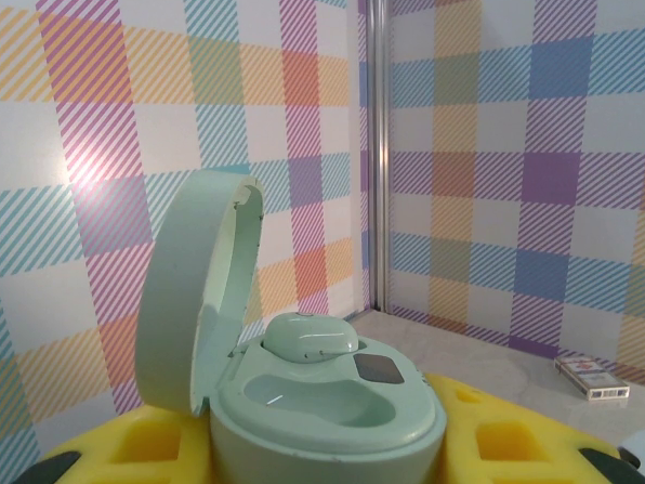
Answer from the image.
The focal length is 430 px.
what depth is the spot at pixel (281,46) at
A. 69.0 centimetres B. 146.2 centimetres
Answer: A
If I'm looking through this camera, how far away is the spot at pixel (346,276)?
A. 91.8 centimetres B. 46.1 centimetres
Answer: A
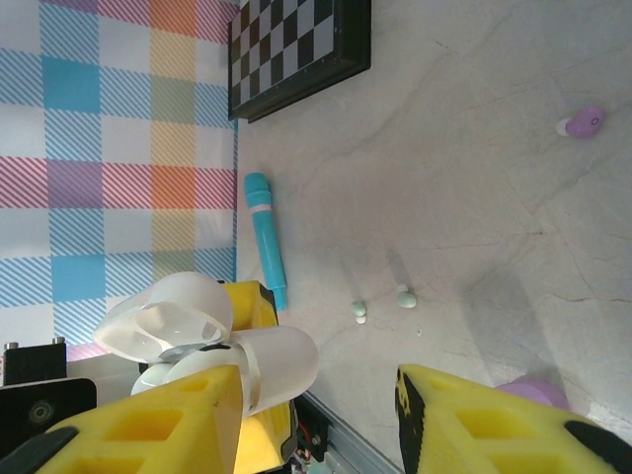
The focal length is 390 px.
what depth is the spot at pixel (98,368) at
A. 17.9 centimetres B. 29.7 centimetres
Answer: A
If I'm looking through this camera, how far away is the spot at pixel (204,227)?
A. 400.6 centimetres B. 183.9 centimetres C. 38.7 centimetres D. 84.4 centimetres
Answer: D
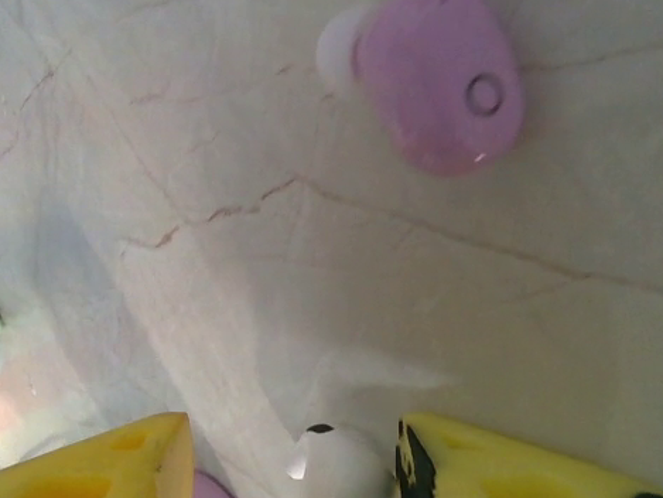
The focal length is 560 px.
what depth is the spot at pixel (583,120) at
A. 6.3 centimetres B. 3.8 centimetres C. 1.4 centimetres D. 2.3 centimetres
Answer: A
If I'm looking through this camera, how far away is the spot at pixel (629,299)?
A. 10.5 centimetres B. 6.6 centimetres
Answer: B
